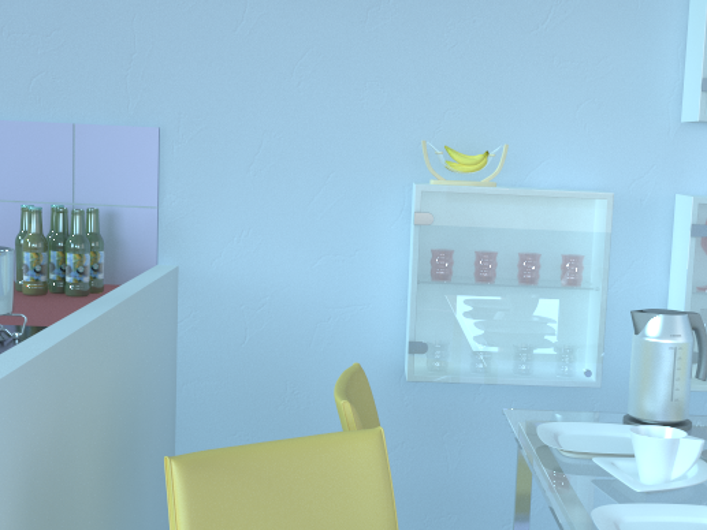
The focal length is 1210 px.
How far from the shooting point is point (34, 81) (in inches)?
113

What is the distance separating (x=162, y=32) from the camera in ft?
9.36

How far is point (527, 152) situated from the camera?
2868mm

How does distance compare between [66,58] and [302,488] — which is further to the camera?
[66,58]

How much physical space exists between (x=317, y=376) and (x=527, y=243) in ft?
1.99

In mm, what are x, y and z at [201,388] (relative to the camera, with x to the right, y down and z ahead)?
(-363, 298, 2934)

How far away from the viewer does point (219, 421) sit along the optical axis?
2.94 metres

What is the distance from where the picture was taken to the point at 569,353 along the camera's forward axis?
275cm

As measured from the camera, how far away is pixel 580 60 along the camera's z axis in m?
2.85

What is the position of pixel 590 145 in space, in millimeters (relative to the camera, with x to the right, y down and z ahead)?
(563, -285, 2865)

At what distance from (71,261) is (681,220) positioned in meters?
1.38

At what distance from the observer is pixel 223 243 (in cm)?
290

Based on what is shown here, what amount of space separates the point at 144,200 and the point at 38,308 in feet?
1.61

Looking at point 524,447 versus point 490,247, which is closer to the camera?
point 524,447

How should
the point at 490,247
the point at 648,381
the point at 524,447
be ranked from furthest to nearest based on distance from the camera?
the point at 490,247, the point at 648,381, the point at 524,447

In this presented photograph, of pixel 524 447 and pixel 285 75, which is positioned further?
pixel 285 75

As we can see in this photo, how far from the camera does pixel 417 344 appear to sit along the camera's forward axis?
9.02 ft

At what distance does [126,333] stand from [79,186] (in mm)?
690

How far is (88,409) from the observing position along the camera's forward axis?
2.00 meters

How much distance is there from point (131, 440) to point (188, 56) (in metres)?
0.95

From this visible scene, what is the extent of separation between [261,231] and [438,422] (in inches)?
24.7

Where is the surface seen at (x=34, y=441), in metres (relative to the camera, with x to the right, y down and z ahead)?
(-0.43, 0.24, 1.68)

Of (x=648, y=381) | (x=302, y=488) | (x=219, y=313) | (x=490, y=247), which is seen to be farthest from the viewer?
(x=219, y=313)
